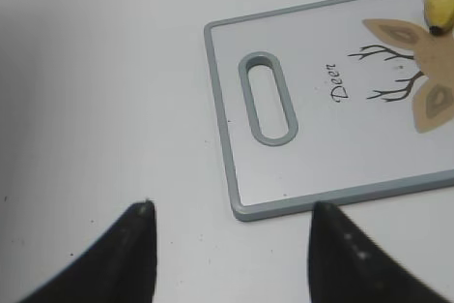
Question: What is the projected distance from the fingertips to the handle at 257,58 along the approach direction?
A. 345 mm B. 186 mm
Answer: A. 345 mm

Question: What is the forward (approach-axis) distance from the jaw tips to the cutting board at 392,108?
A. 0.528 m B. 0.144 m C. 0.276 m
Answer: C. 0.276 m

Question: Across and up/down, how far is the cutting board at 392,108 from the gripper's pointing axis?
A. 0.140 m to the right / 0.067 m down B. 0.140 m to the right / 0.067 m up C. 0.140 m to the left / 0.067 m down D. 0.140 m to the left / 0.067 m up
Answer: A. 0.140 m to the right / 0.067 m down

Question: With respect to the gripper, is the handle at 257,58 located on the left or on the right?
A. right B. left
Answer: A. right

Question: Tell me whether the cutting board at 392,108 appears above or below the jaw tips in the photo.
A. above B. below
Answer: A. above

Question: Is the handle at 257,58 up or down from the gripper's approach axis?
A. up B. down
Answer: B. down

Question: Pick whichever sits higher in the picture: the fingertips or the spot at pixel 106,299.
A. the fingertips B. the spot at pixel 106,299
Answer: A. the fingertips

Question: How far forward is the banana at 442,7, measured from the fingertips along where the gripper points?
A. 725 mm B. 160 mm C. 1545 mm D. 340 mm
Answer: D. 340 mm

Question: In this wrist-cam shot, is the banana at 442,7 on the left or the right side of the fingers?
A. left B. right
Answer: B. right

